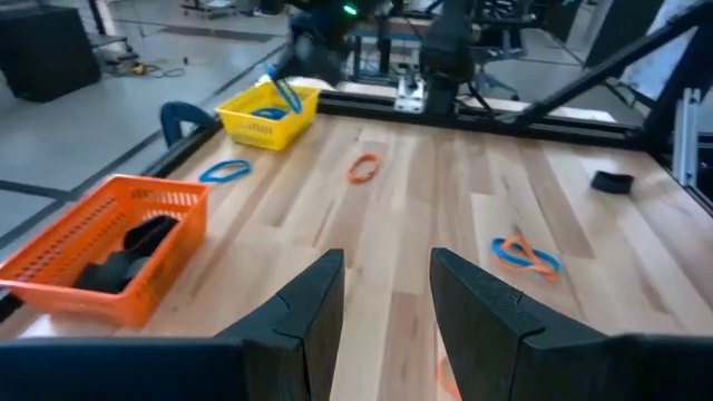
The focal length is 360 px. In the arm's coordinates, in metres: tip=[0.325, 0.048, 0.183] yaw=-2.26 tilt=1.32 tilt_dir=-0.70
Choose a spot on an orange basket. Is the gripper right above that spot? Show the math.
Orange basket: at (40, 272)
Going straight down, the gripper lands: below the picture
Error right in the picture ≈ -0.277 m
Error up in the picture ≈ 0.138 m
Picture right, in the arm's axes = (cos(yaw), sin(yaw)) = (cos(-2.26), sin(-2.26)) = (-0.636, -0.772)
Picture up, in the arm's axes = (-sin(yaw), cos(yaw)) = (0.772, -0.636)
Move = error right · picture right + error up · picture up = -0.277 · (-0.636, -0.772) + 0.138 · (0.772, -0.636) = (0.283, 0.126) m
New position = tip + move = (0.325, 0.048) + (0.283, 0.126) = (0.608, 0.174) m
Length of the move = √(0.283² + 0.126²) = 0.310 m
Lined up (within 0.02 m)? 0.310 ≥ 0.02, so no
